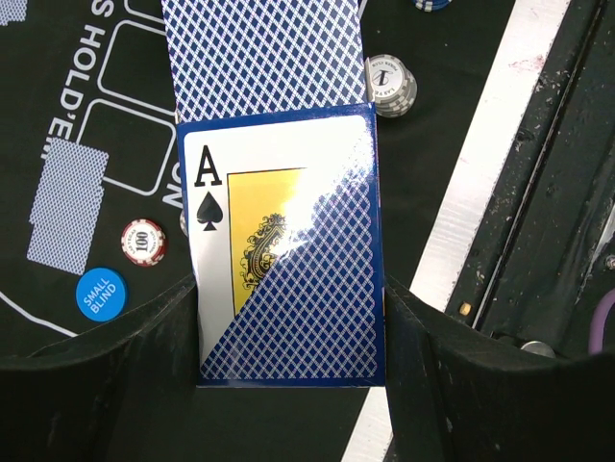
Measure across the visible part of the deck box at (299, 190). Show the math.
True span ≈ 6.3 cm
Edge pixels: (184, 201), (378, 183)
Span in pixels = sqrt((378 - 184)^2 + (201 - 183)^2) = 195 px
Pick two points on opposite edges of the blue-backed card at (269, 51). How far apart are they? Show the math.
True span ≈ 6.1 cm
Edge pixels: (171, 62), (361, 41)
Span in pixels = sqrt((361 - 171)^2 + (62 - 41)^2) = 191 px
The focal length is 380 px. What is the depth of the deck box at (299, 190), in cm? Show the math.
Distance = focal length * true span / span in pixels = 380 * 6.3 / 195 = 12.3 cm
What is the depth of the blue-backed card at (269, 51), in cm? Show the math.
Distance = focal length * true span / span in pixels = 380 * 6.1 / 191 = 12.1 cm
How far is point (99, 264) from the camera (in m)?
0.358
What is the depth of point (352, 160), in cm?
11.6
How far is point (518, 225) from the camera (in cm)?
31.9
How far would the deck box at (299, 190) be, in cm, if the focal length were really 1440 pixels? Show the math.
Distance = focal length * true span / span in pixels = 1440 * 6.3 / 195 = 46.5 cm
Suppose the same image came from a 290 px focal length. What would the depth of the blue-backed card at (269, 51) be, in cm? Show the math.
Distance = focal length * true span / span in pixels = 290 * 6.1 / 191 = 9.3 cm
